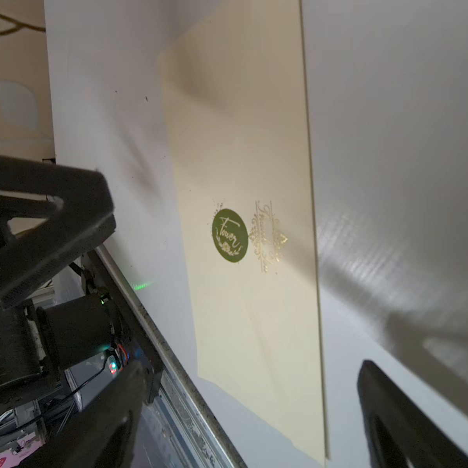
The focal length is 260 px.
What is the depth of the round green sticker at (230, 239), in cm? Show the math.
Actual size ≈ 3.0 cm
Edges: (230, 210), (230, 261)
Size in the image = 261 - 210 = 51 px
Depth = focal length × actual size / size in the image = 260 × 3.0 / 51 = 15.3 cm
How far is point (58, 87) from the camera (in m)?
0.342
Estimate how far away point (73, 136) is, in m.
0.334
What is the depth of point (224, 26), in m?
0.130
